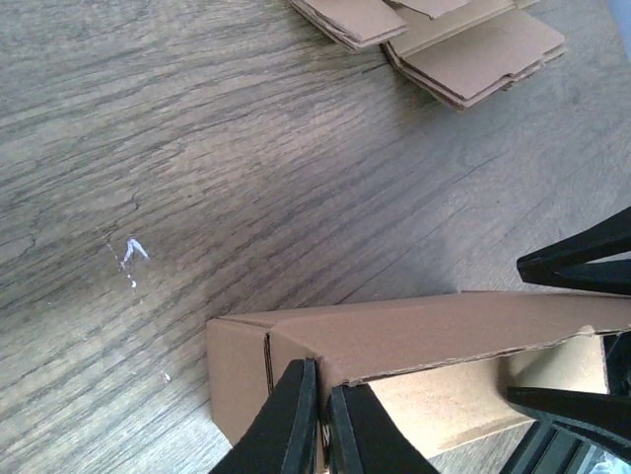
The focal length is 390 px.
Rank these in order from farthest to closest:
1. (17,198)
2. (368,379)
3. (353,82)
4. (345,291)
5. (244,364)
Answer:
(353,82)
(345,291)
(17,198)
(244,364)
(368,379)

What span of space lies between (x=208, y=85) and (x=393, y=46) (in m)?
0.14

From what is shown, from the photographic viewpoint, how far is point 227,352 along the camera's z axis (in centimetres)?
16.1

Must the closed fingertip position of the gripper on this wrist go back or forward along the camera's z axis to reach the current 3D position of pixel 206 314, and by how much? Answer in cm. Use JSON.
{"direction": "forward", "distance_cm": 10.3}

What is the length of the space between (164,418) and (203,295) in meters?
0.06

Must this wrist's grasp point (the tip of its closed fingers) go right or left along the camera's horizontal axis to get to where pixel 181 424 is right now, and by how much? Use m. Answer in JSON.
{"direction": "left", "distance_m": 0.067}

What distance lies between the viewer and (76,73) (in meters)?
0.18

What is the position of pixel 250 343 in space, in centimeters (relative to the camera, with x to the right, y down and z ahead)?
(-2.4, 3.5, 13.3)

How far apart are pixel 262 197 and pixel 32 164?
10.9 cm

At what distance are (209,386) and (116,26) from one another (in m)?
0.19

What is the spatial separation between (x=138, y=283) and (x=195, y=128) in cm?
8.7

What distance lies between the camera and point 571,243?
0.17 metres

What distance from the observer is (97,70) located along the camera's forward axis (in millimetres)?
190

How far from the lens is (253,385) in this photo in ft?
0.43

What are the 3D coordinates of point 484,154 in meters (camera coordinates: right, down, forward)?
(0.139, -0.072, 0.323)

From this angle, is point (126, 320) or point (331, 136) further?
point (331, 136)

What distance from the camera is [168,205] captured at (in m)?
0.20

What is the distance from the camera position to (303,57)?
0.818ft

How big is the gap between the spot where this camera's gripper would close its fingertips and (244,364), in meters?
0.05

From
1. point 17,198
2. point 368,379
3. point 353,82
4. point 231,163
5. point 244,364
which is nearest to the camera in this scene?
point 368,379

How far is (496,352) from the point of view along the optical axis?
9.9cm

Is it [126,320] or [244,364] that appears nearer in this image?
[244,364]

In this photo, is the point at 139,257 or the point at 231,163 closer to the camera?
the point at 139,257

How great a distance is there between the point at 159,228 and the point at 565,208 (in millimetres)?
365

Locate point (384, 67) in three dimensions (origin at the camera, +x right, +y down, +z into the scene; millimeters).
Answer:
(47, -127, 283)

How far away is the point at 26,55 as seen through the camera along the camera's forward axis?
0.18 m

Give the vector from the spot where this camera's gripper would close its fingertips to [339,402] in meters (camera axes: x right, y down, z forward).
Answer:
(0.003, -0.005, -0.024)
